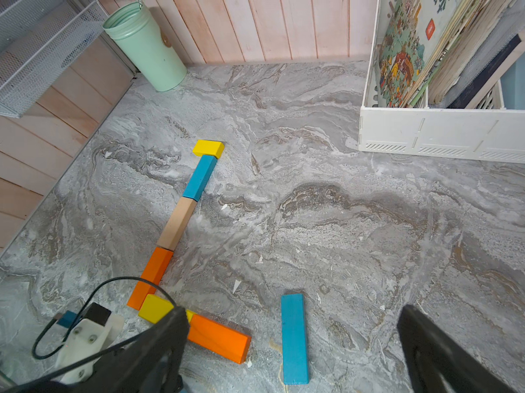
the orange body block at pixel column 223, row 340 vertical displacement from end effector boresight, wrist camera: 0.206 m down
the yellow block at pixel column 208, row 148 forward offset from the gripper tips along the tool axis: 0.389 m
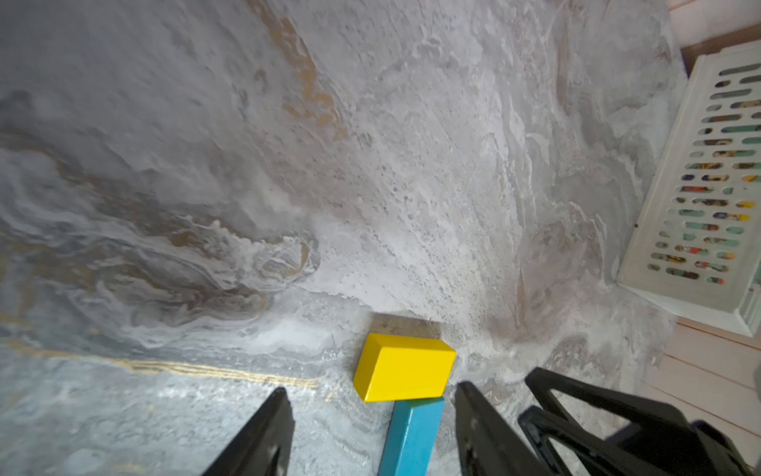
the light blue block at pixel column 416, row 417 vertical displacement from end effector boresight, wrist camera: 0.074 m down
the yellow block at pixel column 405, row 365 forward offset from the gripper tips along the tool axis: 0.041 m
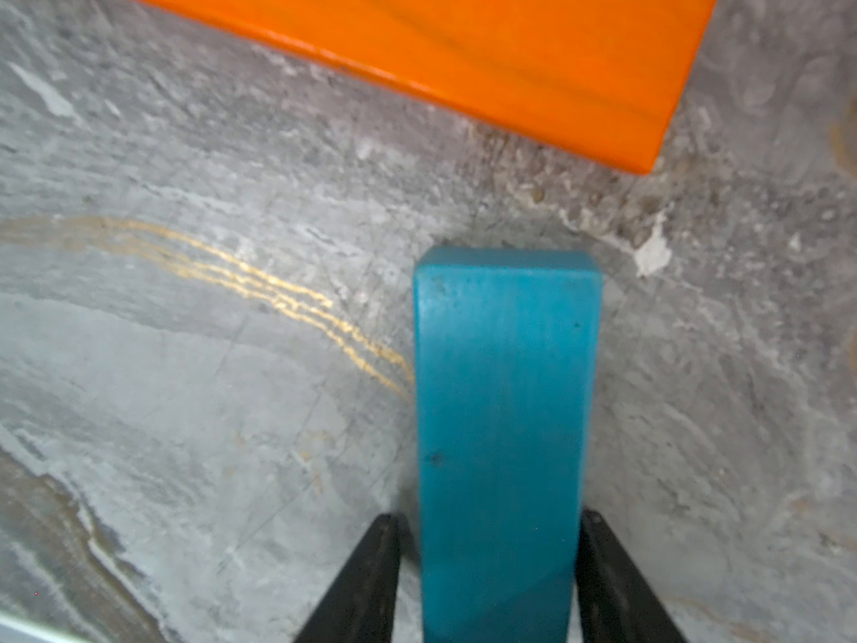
the orange body block at pixel column 526, row 13 vertical displacement from end effector boresight, wrist camera: 0.093 m up
the orange body block at pixel column 526, row 13 forward offset from the gripper tips along the tool axis: 0.005 m
